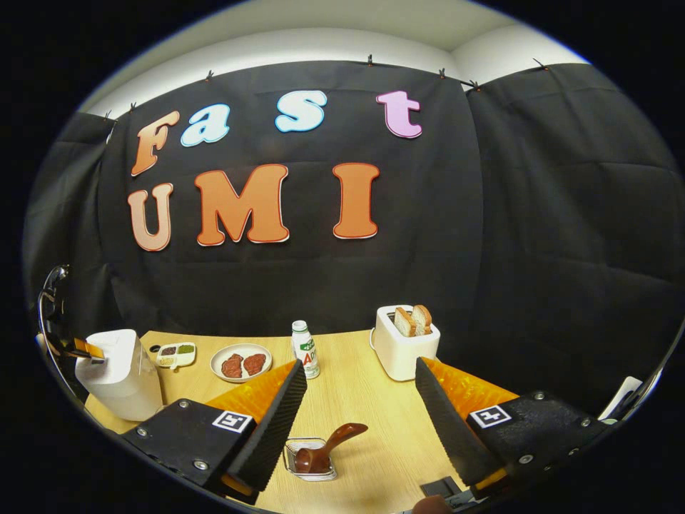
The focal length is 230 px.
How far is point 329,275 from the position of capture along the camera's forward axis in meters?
0.82

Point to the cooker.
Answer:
[114, 379]

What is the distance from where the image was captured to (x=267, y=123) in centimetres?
66.1

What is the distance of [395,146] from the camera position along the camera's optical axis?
732mm

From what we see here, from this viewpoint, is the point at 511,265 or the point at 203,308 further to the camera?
the point at 203,308

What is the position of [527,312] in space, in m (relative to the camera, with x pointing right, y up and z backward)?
(0.609, -0.206, -0.545)

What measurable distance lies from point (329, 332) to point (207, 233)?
64.2cm

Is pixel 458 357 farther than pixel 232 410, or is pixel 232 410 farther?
pixel 458 357

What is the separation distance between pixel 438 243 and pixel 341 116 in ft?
2.15

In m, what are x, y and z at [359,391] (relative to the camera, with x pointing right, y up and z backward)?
(0.036, -0.370, -0.462)

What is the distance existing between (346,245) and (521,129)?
0.84 metres

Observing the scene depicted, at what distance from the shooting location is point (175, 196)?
672 mm

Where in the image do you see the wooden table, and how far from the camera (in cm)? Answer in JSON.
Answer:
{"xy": [368, 400], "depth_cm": 42.6}

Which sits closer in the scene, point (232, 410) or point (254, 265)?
point (232, 410)

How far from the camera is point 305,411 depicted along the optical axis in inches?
15.58

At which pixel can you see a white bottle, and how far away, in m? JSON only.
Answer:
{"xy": [305, 348], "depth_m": 0.507}

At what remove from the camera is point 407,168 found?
756mm

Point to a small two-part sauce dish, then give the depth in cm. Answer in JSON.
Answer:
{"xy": [175, 353], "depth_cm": 57.5}

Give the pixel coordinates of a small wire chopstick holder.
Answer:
[322, 476]

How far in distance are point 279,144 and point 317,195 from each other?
0.852 ft

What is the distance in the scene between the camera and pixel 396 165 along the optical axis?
0.75 metres

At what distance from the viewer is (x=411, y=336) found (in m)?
0.46
